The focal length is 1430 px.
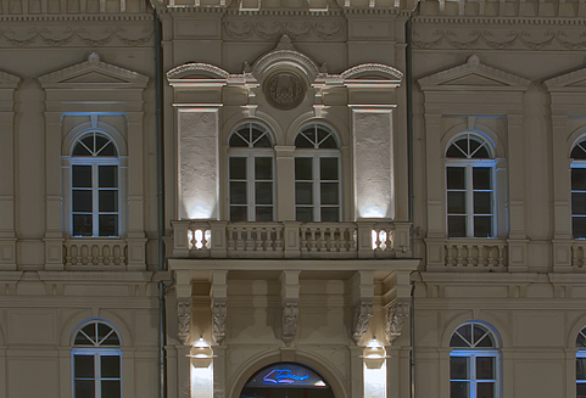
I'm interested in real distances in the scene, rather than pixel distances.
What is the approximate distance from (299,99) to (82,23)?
5524 millimetres

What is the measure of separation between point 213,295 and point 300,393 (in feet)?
12.0

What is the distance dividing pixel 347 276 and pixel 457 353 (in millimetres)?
3342

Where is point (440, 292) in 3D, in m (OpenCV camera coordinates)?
(3.50, 2.23, 34.13)

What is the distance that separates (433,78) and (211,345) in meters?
8.26

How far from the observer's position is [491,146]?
34963 mm

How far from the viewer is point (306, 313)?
33827 millimetres

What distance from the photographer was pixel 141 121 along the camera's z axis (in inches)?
1343

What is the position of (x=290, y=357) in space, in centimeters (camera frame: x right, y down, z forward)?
(-6, 373, 3387)

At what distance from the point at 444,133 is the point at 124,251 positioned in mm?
8167

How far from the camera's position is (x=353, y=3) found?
3386 centimetres

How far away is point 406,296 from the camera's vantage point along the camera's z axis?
107ft

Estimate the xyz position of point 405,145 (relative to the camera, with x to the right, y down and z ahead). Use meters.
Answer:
(2.67, -1.28, 34.20)

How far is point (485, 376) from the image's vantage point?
3464 centimetres

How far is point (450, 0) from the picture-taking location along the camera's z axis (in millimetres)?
34497

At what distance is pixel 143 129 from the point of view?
112 feet

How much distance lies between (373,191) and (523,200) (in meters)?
3.82

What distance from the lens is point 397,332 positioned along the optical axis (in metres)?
33.1
